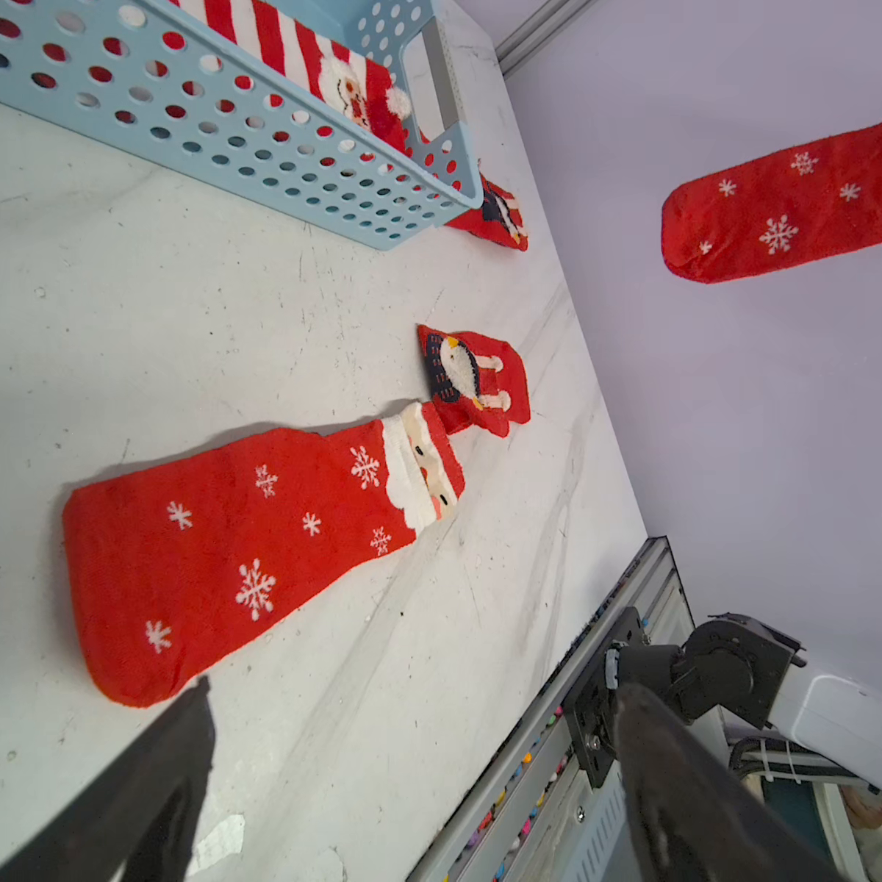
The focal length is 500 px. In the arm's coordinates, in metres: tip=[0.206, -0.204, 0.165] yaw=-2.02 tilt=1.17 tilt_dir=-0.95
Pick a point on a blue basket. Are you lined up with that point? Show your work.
Blue basket: pixel (342, 181)
Going straight down, the gripper lands at: (134, 709)
Gap right in the picture ~ 0.033 m
Gap up in the picture ~ 0.250 m
Picture right, in the arm's axes = (cos(yaw), sin(yaw)) = (cos(-2.02), sin(-2.02)) = (-0.434, -0.901)
Picture up, in the arm's axes = (-sin(yaw), cos(yaw)) = (0.901, -0.434)
Move = gap right * picture right + gap up * picture up = 0.033 * (-0.434, -0.901) + 0.250 * (0.901, -0.434) = (0.211, -0.138) m
Goal = tip + move = (0.206, -0.204) + (0.211, -0.138) = (0.417, -0.342) m
Length of the move = sqrt(0.211**2 + (-0.138)**2) = 0.252 m
Lined up (within 0.02 m)? 0.252 >= 0.02, so no
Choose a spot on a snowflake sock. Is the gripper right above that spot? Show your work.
Snowflake sock: pixel (210, 540)
Going straight down, the gripper lands at: (134, 709)
Gap right in the picture ~ 0.018 m
Gap up in the picture ~ 0.062 m
Picture right, in the arm's axes = (cos(yaw), sin(yaw)) = (cos(-2.02), sin(-2.02)) = (-0.434, -0.901)
Picture up, in the arm's axes = (-sin(yaw), cos(yaw)) = (0.901, -0.434)
Move = gap right * picture right + gap up * picture up = 0.018 * (-0.434, -0.901) + 0.062 * (0.901, -0.434) = (0.048, -0.043) m
Goal = tip + move = (0.206, -0.204) + (0.048, -0.043) = (0.254, -0.247) m
Length of the move = sqrt(0.048**2 + (-0.043)**2) = 0.064 m
Lined up (within 0.02 m)? 0.064 >= 0.02, so no
